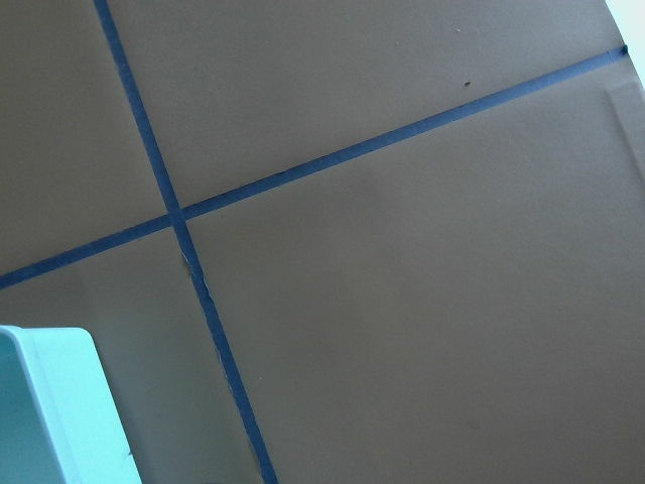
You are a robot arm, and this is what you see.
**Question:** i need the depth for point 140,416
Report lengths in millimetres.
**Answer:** 352

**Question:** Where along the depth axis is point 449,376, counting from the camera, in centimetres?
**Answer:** 36.4

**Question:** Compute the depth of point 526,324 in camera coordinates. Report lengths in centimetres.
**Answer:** 36.9

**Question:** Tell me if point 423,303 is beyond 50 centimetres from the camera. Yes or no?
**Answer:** No

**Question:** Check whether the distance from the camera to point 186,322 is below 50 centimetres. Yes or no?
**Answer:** Yes

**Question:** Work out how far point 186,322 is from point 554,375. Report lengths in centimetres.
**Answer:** 29.1

